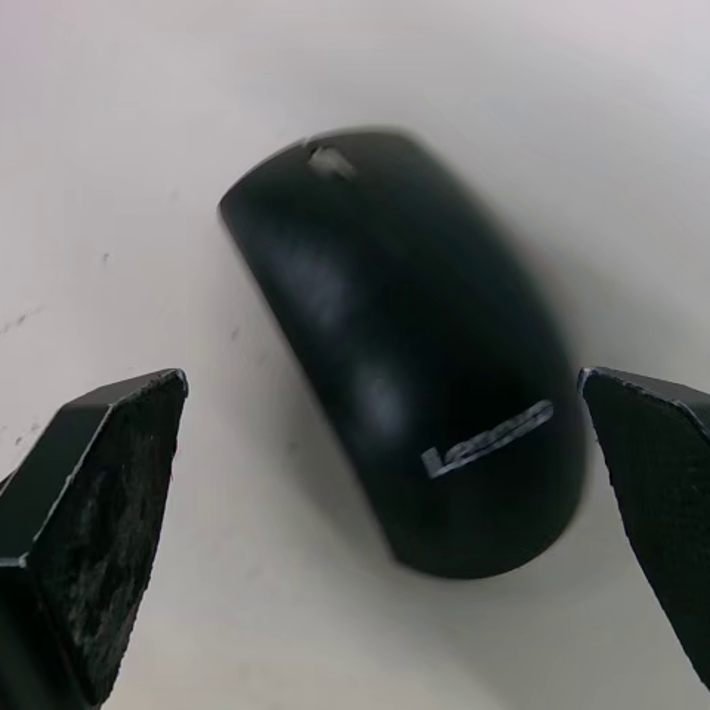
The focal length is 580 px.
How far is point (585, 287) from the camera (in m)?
0.137
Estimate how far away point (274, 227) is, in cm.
12.8
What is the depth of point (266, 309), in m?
0.143
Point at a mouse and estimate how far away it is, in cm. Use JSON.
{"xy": [419, 326], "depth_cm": 11.3}
